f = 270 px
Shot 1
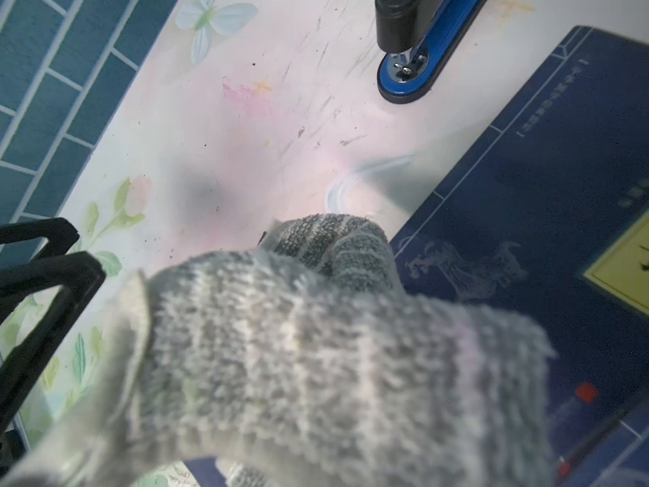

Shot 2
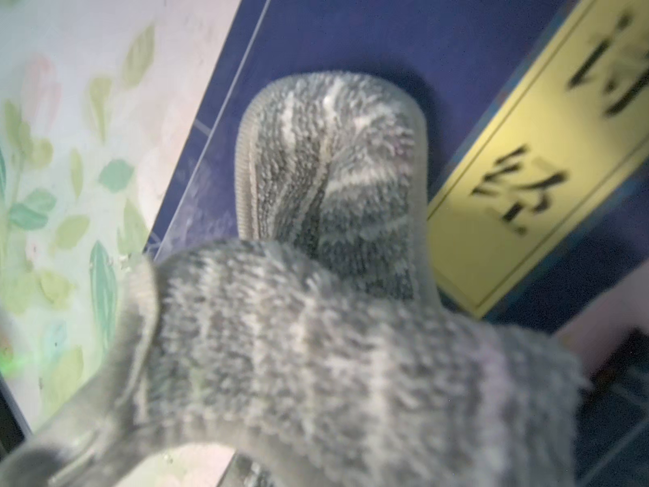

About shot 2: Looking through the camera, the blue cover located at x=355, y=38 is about 9.0 centimetres away.
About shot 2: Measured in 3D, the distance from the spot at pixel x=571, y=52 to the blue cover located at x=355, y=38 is 5.9 centimetres.
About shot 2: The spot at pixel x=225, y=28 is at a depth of 10.8 centimetres.
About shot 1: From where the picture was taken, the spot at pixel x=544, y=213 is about 15.6 centimetres away.
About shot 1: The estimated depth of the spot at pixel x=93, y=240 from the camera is 32.6 centimetres.
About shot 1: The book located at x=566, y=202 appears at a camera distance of 15.3 centimetres.
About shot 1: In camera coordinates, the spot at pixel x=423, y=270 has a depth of 17.7 centimetres.
